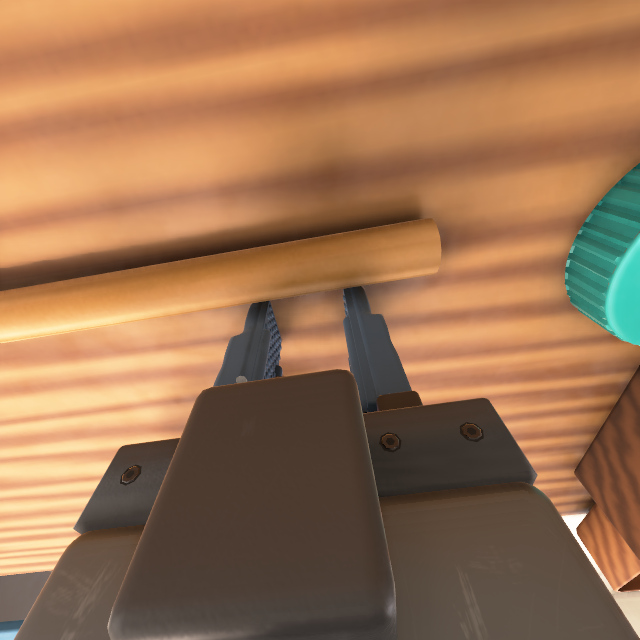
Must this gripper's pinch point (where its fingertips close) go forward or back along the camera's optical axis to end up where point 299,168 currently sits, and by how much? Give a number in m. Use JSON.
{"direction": "back", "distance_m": 0.040}

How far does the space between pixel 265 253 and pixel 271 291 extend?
16 millimetres

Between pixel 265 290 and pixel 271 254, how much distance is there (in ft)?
0.049

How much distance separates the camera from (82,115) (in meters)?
0.106

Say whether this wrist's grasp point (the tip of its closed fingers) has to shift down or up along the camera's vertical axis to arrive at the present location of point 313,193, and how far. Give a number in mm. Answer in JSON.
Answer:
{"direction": "up", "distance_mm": 51}

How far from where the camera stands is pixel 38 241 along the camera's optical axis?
0.131m

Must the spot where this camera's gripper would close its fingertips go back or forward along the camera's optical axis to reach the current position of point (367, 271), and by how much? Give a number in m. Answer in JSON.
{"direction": "back", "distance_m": 0.039}

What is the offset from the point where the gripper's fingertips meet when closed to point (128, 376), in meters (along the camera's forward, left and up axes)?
(0.020, 0.112, -0.037)

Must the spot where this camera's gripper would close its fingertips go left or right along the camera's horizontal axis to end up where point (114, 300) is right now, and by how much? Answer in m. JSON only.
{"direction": "left", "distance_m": 0.082}

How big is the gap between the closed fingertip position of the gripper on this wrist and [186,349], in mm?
75

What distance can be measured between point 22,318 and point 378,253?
0.154 meters

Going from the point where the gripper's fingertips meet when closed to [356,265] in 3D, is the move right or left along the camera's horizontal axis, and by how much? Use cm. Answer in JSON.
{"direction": "right", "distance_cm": 2.0}

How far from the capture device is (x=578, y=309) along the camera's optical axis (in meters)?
0.161

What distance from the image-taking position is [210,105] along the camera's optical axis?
0.348 feet

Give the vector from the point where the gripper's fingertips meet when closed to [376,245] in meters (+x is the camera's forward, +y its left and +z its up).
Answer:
(-0.042, -0.028, 0.027)

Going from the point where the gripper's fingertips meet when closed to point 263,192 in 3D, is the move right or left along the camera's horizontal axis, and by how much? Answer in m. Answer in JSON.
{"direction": "left", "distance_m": 0.019}

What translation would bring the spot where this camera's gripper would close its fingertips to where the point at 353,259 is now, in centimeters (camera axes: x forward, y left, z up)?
(-4.1, -1.9, 2.1)

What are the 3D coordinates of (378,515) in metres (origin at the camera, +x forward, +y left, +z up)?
(0.036, -0.007, -0.024)

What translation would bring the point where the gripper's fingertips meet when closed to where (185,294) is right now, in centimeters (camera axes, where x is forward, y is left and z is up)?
(-3.6, 5.1, 0.8)

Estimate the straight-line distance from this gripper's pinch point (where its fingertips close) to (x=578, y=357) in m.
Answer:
0.170
